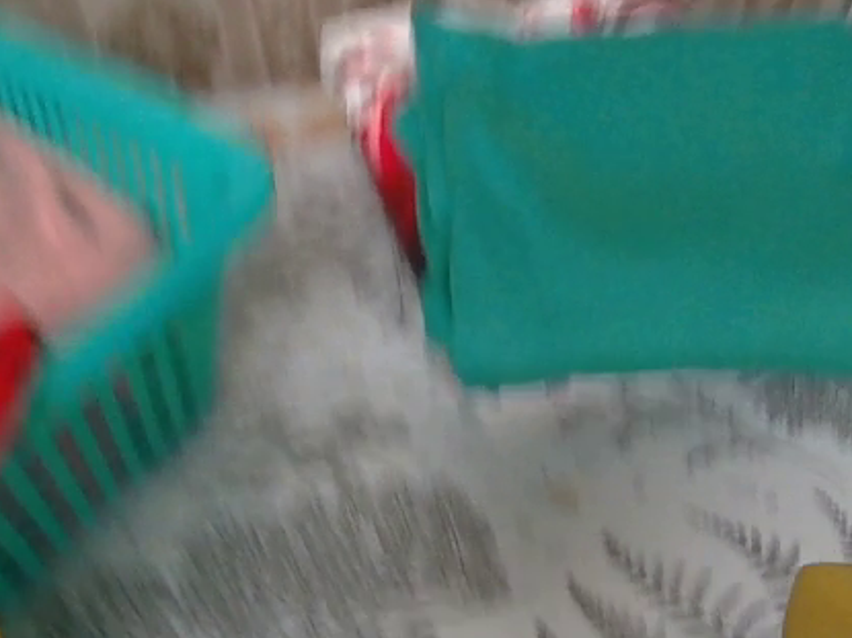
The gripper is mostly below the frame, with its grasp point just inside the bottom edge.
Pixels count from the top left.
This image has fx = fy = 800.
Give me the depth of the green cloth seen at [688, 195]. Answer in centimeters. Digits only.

27.8

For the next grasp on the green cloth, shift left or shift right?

right

